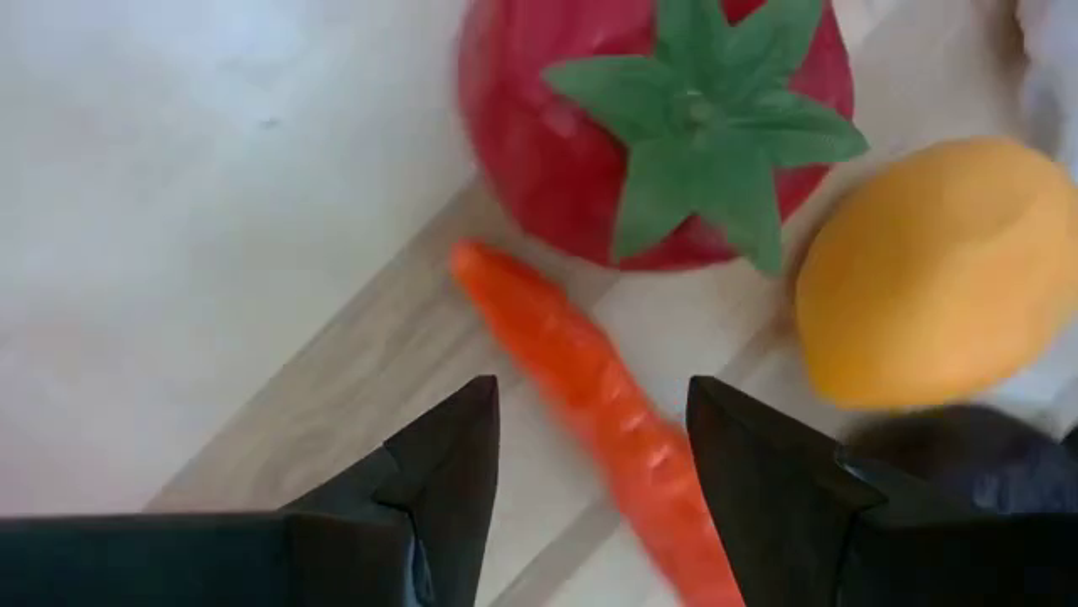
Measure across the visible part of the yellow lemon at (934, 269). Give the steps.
Physical size ~ 6.4 cm
Opposite edges: (934, 144), (934, 403)
Size in pixels = 403 - 144 = 259 px
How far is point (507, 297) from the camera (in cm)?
12.5
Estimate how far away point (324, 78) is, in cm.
11.6
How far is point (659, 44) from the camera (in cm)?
7.3
